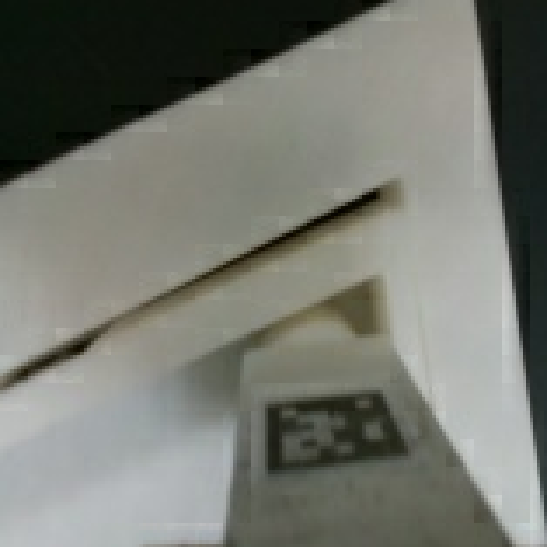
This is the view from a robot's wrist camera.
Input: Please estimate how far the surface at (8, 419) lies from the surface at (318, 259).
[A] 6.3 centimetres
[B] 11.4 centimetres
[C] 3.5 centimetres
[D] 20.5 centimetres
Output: [A] 6.3 centimetres
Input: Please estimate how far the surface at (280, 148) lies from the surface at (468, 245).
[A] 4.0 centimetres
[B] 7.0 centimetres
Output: [A] 4.0 centimetres
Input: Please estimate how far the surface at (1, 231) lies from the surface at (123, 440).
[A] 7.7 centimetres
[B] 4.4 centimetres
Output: [B] 4.4 centimetres
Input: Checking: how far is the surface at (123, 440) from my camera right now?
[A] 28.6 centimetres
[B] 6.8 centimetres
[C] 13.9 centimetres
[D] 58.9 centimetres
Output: [C] 13.9 centimetres
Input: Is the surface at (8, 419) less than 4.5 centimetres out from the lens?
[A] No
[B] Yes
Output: [A] No
